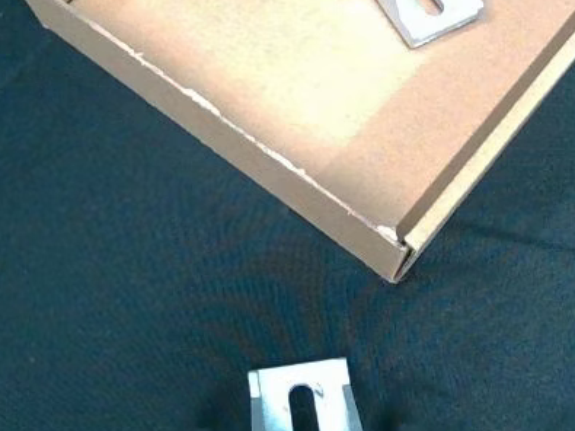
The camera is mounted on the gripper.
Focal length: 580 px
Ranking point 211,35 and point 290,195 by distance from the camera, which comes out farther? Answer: The farther one is point 211,35.
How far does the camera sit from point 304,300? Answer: 21.5 cm.
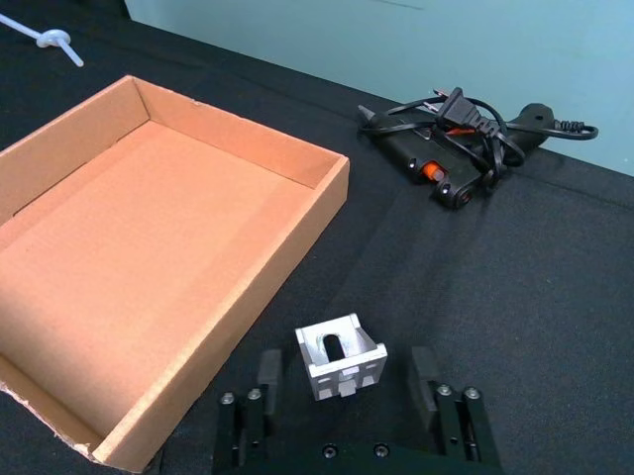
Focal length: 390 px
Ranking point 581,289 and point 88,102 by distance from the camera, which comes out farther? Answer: The farther one is point 88,102.
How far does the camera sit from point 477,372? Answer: 20.6 cm.
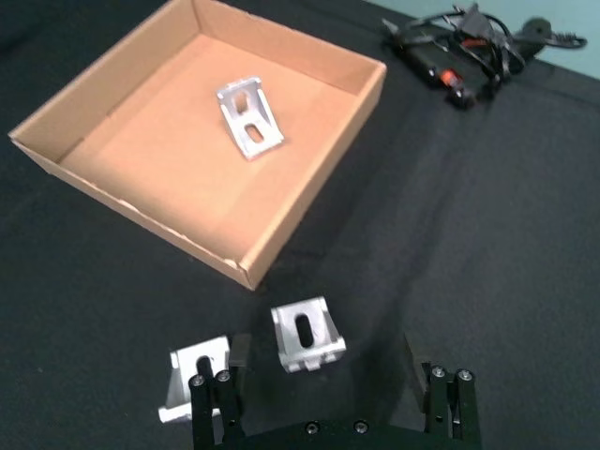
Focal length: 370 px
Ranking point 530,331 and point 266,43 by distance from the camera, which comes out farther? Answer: The farther one is point 266,43.
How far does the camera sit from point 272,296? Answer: 24.8 cm.
